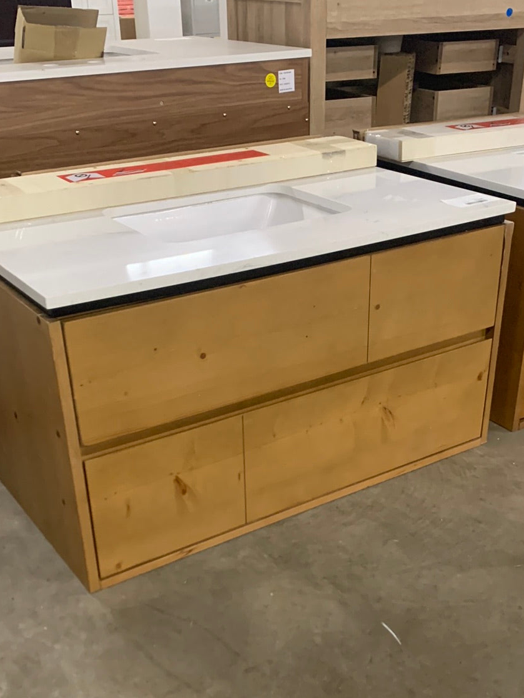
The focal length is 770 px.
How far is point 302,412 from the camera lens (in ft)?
5.35

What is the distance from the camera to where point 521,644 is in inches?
54.7

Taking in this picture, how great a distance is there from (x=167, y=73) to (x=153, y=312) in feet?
3.30

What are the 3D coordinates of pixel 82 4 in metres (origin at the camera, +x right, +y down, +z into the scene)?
(-1.29, -2.47, 5.56)

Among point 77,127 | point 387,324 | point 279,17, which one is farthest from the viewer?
point 279,17

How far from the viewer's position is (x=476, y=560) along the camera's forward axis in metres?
1.60

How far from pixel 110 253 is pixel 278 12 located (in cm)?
133

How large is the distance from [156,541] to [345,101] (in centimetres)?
162

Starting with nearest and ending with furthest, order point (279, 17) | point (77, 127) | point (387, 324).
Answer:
point (387, 324) → point (77, 127) → point (279, 17)

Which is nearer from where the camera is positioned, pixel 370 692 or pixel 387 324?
pixel 370 692

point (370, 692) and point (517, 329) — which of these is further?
point (517, 329)

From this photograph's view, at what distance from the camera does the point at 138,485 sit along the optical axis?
1482 millimetres

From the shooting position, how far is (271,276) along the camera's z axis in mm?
1464

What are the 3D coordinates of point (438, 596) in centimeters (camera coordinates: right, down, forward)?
(34, 49, 151)

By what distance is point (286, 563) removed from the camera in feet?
5.24

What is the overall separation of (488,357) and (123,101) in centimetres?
116

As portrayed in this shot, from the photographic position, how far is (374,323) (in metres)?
1.64

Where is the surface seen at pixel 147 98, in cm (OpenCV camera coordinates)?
(-31, -68, 209)

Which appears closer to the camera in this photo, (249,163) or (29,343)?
(29,343)

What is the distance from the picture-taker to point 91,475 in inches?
55.8

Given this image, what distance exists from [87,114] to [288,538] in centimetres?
119

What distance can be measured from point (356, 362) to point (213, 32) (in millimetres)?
5226

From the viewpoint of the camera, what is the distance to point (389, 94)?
2.66 m
